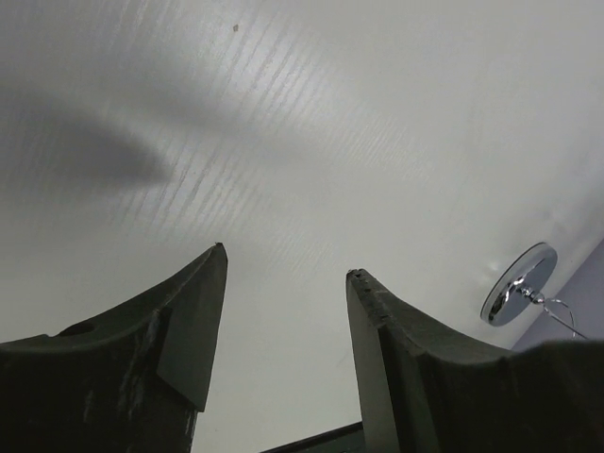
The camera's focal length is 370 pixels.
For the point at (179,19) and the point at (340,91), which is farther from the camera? The point at (340,91).
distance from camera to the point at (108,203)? 15.3 centimeters.
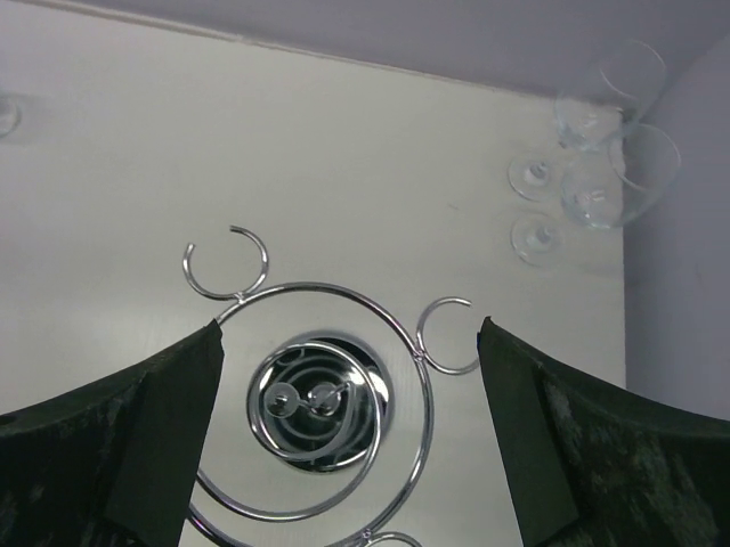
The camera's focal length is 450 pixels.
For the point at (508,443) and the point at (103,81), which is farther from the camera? The point at (103,81).
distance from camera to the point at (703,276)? 47.4 centimeters.
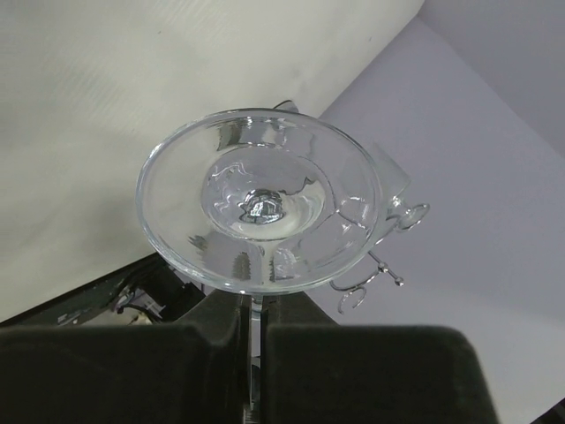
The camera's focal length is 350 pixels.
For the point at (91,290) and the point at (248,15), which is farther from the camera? The point at (91,290).
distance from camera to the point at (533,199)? 85.5 centimeters.
